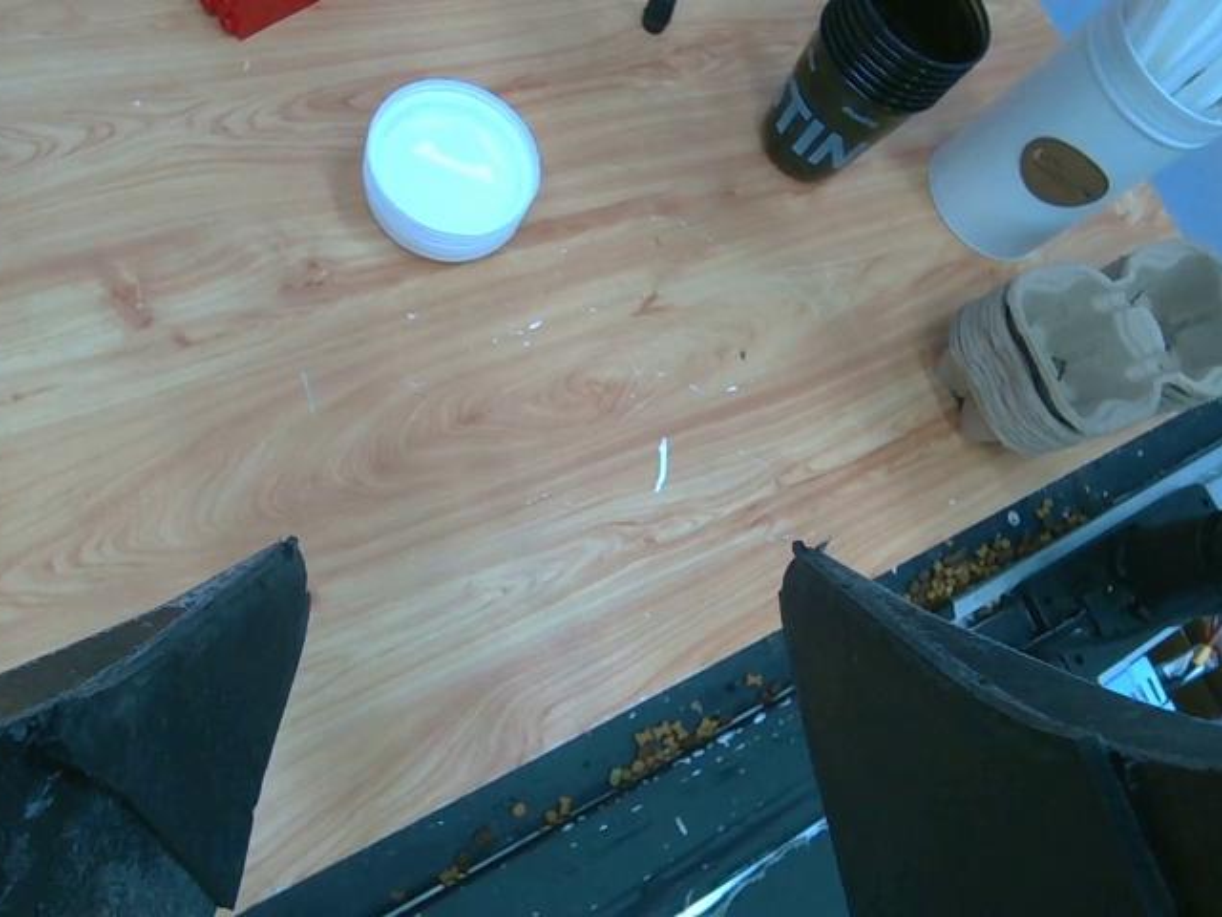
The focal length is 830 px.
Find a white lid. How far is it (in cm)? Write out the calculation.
Position in the image: (449, 157)
Endpoints: (452, 81), (452, 258)
Span in pixels = 258 - 81 = 177 px
Real span ≈ 9.9 cm
Distance = focal length * real span / span in pixels = 830 * 9.9 / 177 = 46.4 cm
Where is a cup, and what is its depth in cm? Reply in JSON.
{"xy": [892, 48], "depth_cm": 45.6}
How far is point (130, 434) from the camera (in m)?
0.388
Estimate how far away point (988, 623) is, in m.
0.508
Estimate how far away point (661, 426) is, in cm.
47.6
